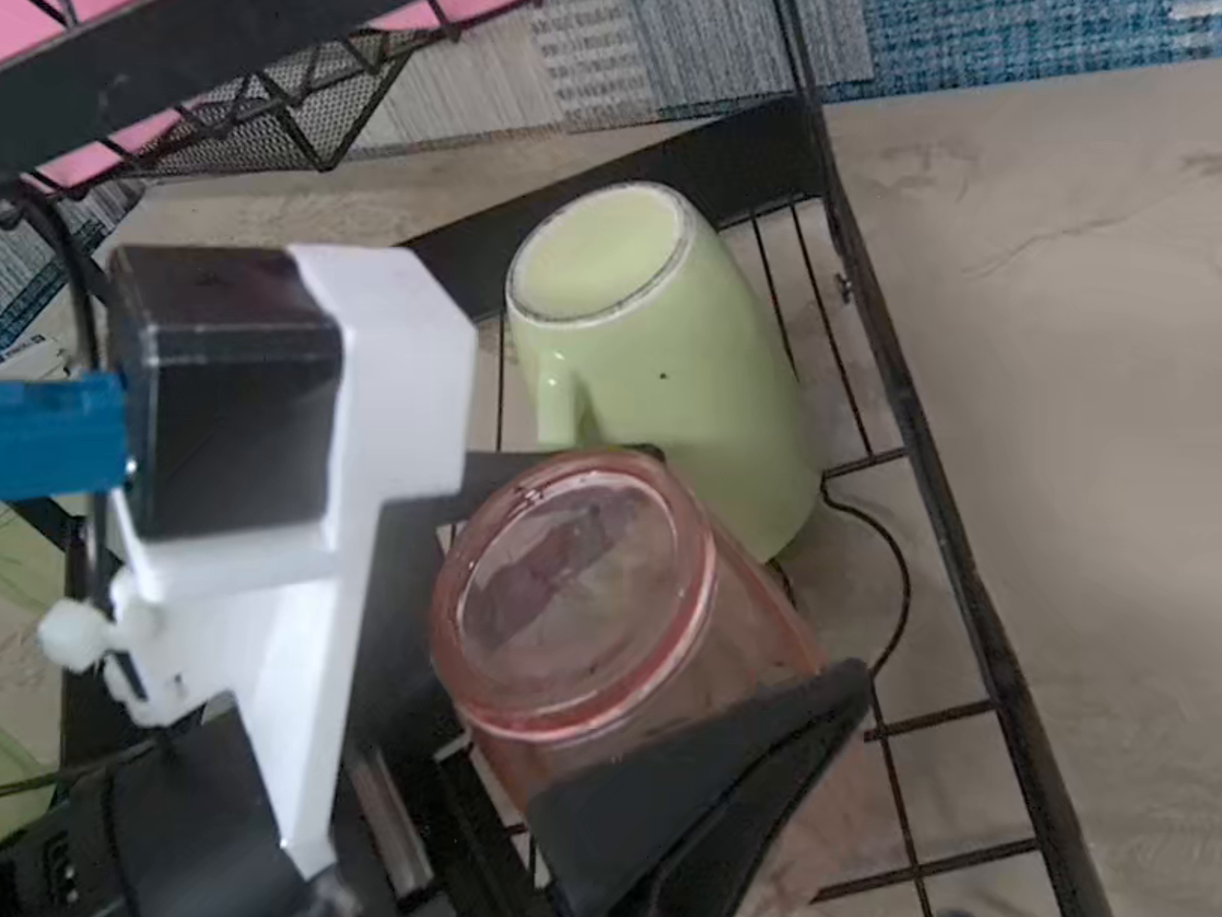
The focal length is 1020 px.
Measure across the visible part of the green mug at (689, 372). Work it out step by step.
Actual size ≈ 7.9 cm
Edge pixels: (535, 416), (782, 346)
Size in the image = sqrt((782 - 535)^2 + (416 - 346)^2) = 257 px
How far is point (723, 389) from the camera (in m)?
0.295
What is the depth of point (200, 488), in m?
0.136
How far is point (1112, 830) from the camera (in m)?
0.270
